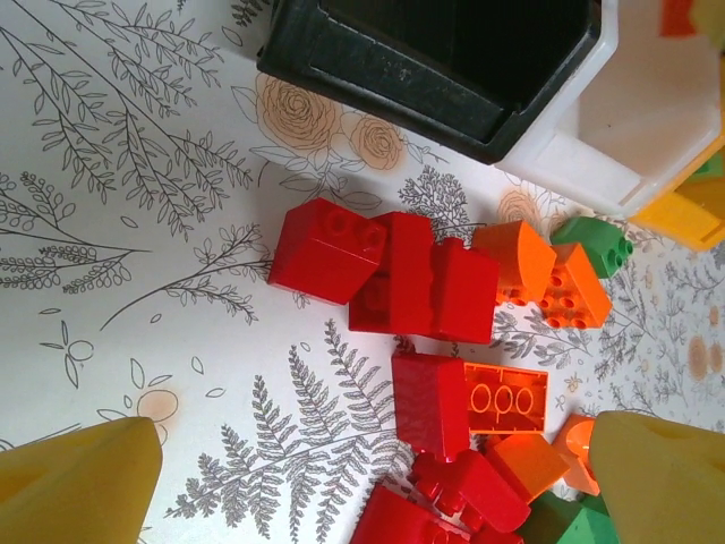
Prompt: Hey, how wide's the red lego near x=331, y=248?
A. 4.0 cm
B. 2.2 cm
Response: A

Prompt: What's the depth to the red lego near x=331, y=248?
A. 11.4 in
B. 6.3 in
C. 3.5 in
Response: B

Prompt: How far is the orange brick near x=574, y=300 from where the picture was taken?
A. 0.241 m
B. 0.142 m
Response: A

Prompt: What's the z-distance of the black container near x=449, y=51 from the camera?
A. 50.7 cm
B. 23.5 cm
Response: B

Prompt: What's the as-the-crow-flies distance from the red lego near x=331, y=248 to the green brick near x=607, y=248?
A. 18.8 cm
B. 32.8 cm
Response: A

